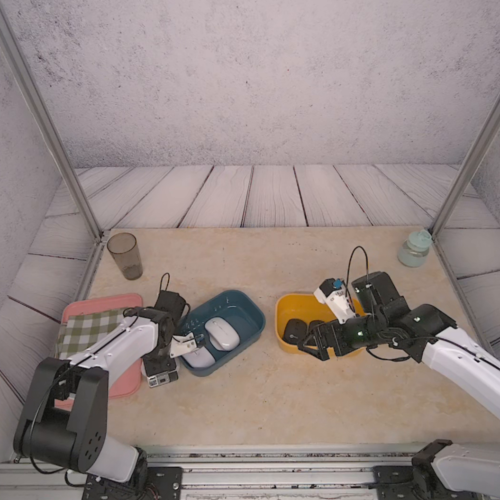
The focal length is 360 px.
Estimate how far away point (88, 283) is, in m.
1.132
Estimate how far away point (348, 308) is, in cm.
70.5
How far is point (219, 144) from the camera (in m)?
1.038
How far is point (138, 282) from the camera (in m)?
1.109
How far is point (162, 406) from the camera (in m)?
0.862
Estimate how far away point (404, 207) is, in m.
1.206
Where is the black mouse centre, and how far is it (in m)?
(295, 330), 0.960 m
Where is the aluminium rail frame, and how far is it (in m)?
(285, 488), 0.755 m
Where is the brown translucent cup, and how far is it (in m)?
(122, 247), 1.025 m
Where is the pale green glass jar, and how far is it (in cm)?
(412, 253), 109.1 cm
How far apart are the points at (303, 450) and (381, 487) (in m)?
0.172
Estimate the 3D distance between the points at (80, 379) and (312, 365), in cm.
60.6
